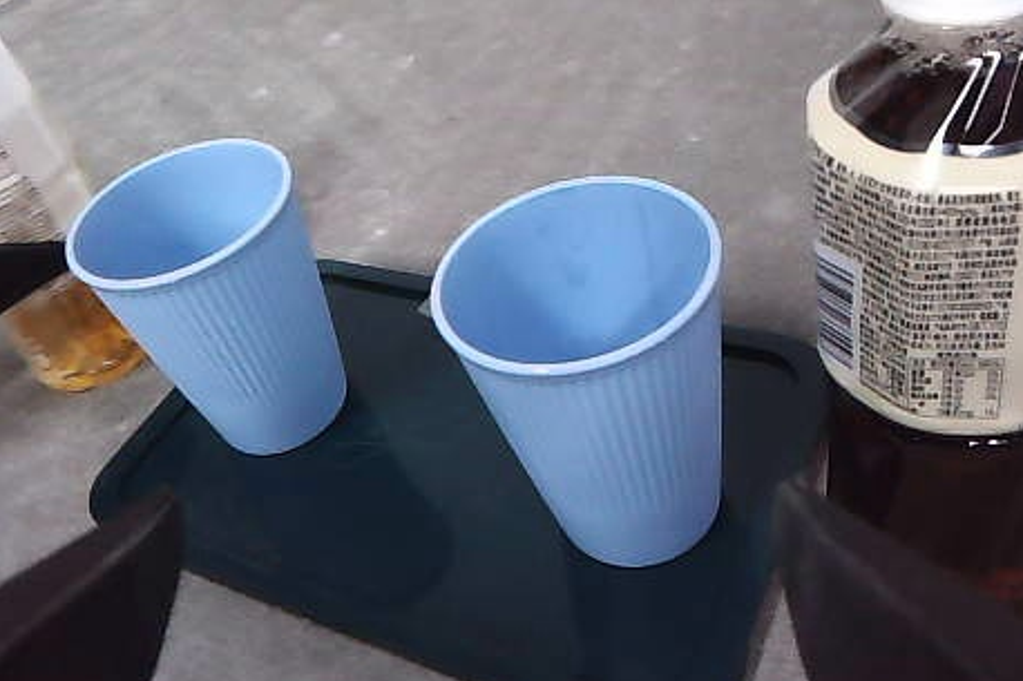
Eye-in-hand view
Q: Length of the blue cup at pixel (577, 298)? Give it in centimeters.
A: 11.9 centimeters.
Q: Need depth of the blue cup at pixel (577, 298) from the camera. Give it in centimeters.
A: 33.4 centimeters.
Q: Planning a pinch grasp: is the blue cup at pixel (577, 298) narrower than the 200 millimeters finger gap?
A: Yes.
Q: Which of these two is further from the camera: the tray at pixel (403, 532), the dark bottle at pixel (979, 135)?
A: The tray.
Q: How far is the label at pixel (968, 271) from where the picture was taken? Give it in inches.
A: 7.7 inches.
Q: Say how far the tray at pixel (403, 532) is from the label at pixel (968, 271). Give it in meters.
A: 0.226 meters.
